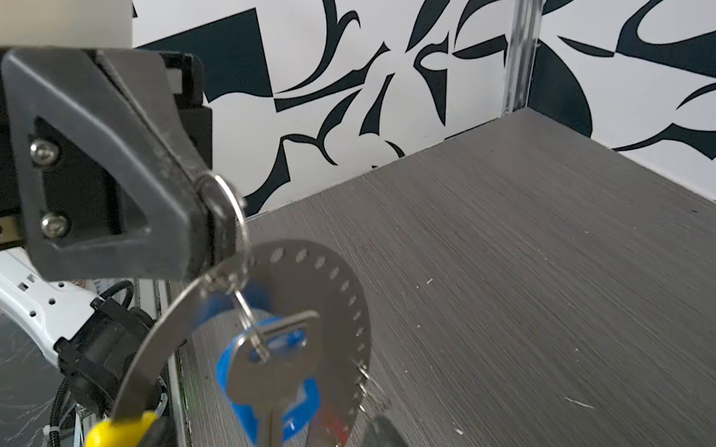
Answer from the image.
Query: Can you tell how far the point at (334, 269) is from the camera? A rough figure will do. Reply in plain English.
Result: I'd estimate 4 in.
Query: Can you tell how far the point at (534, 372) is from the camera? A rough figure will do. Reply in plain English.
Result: I'd estimate 19 in.
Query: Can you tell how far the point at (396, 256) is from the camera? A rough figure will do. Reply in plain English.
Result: I'd estimate 24 in.
